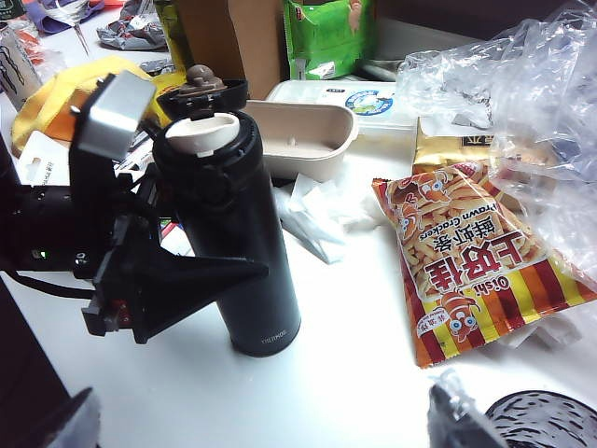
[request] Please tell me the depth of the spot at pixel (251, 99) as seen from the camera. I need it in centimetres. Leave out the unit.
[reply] 59
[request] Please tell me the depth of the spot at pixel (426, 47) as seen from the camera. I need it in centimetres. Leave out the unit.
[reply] 65
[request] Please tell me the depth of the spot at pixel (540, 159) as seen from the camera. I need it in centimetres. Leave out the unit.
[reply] 33
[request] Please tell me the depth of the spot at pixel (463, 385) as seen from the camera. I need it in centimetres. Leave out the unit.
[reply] 32
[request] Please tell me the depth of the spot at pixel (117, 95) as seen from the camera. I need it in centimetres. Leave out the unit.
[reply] 23
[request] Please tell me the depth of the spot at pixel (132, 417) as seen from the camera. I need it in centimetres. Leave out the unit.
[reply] 34
